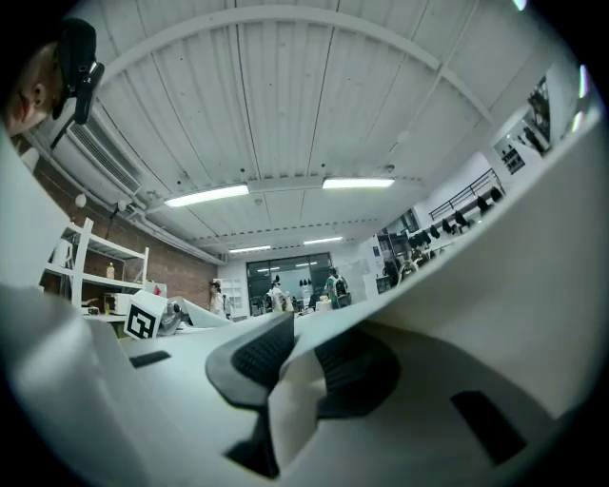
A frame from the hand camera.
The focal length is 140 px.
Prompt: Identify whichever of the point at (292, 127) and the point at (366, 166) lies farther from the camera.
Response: The point at (366, 166)

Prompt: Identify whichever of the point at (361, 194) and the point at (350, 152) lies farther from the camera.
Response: The point at (361, 194)

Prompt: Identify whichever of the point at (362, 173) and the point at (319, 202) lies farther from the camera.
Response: The point at (319, 202)

